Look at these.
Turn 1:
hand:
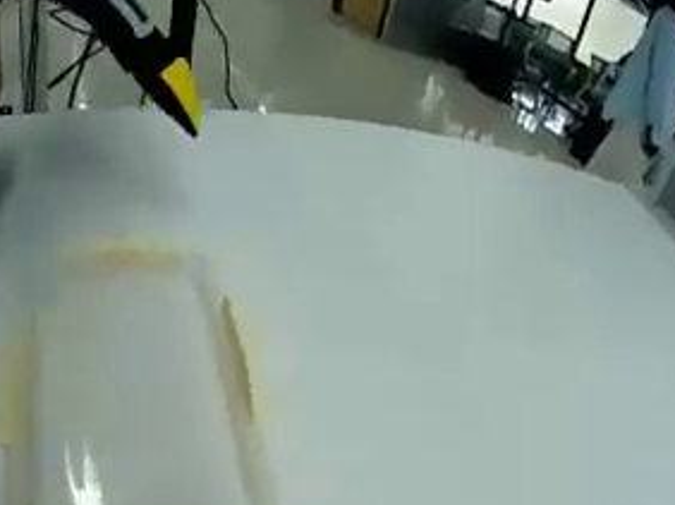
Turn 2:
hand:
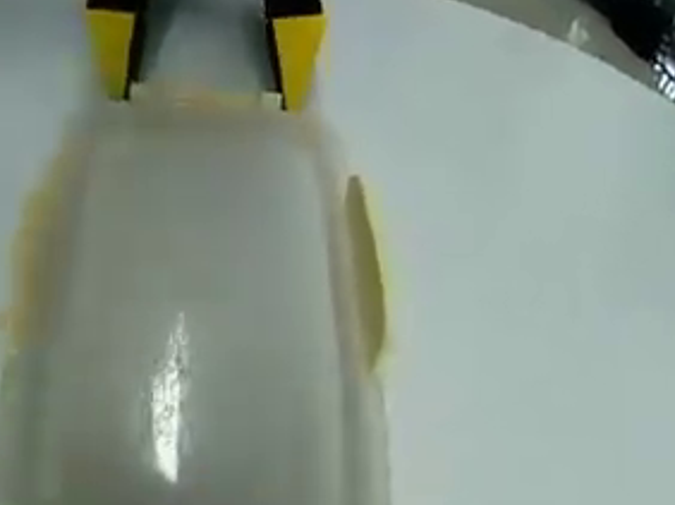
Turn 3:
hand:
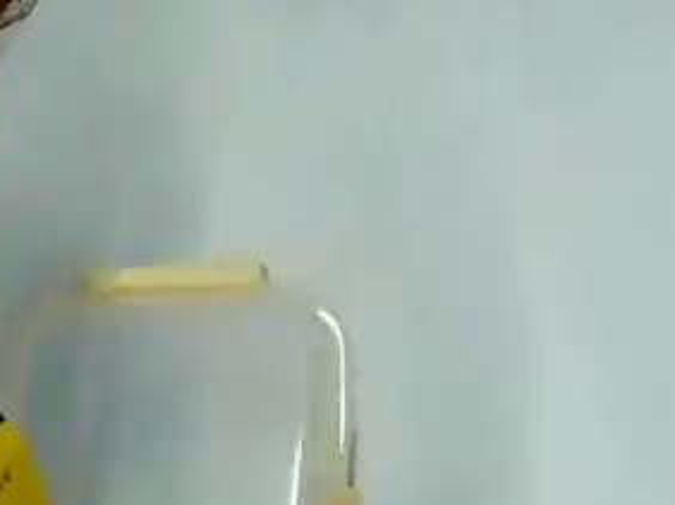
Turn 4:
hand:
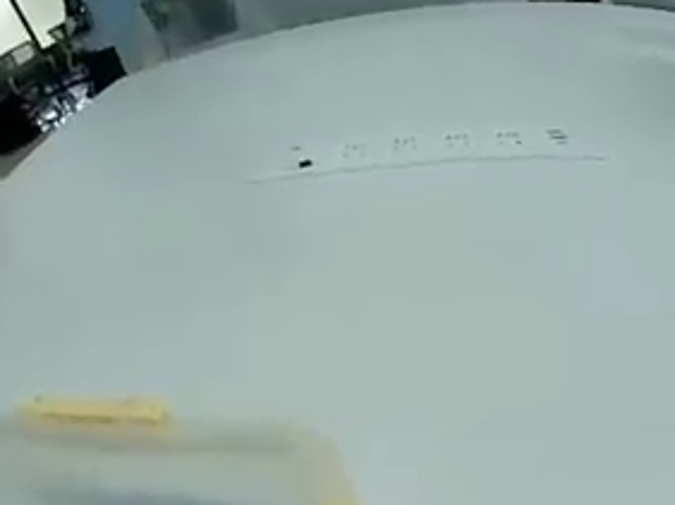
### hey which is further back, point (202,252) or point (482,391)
Point (202,252) is the more distant one.

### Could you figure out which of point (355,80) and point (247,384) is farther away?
Point (355,80) is the more distant one.

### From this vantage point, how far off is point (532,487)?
Point (532,487) sits about 17 cm away.

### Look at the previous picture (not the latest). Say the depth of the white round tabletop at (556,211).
Its depth is about 24 cm.

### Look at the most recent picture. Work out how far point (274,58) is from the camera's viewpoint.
70 cm from the camera.

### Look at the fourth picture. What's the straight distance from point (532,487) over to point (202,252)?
Estimated: 25 cm.

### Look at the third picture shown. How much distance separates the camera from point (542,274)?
22 cm.

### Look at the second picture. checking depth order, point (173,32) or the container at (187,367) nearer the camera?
That would be the container at (187,367).

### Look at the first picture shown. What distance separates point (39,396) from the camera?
It's about 19 cm away.

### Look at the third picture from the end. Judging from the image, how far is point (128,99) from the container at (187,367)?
Roughly 12 cm.

